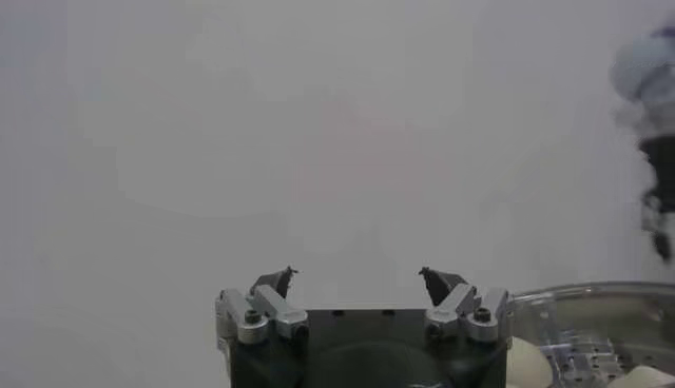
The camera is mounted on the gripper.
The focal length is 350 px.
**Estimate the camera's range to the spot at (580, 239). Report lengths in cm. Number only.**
76.8

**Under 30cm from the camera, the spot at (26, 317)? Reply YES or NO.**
NO

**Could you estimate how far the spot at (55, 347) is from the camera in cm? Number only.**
60.2

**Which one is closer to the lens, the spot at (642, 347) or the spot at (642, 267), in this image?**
spot at (642, 347)

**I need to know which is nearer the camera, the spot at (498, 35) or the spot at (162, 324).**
spot at (162, 324)

